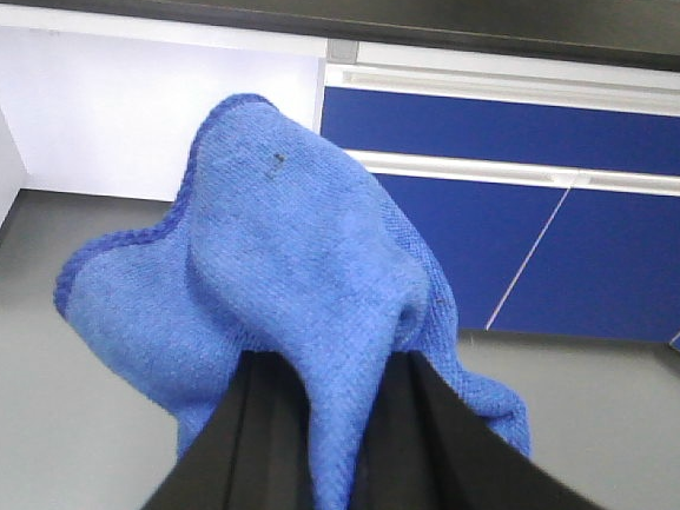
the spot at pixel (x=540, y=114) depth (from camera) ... 812 millimetres
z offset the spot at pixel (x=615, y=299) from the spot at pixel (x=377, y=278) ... 1052 millimetres
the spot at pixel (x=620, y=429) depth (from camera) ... 1242 millimetres
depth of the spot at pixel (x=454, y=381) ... 130 millimetres
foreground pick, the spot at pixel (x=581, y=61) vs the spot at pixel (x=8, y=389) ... the spot at pixel (x=581, y=61)
